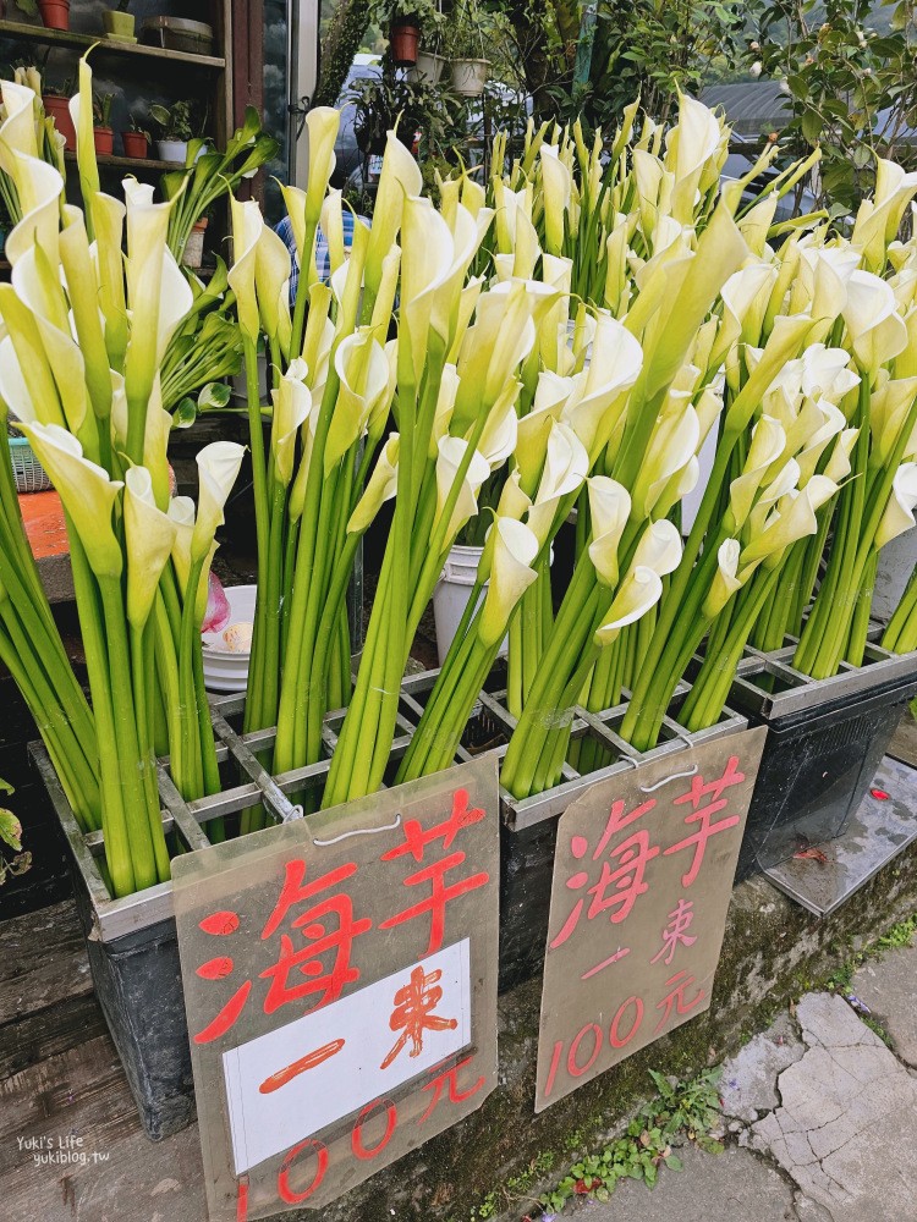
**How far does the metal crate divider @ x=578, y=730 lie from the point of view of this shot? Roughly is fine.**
About 65 in.

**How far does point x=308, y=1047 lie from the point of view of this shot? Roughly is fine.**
About 54 in.

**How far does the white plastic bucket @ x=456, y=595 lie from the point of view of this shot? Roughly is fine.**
About 86 in.

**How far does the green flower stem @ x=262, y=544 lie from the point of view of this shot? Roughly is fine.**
About 56 in.

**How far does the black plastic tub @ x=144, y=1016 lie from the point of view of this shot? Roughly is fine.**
About 53 in.

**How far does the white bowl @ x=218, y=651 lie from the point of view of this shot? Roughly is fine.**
About 77 in.

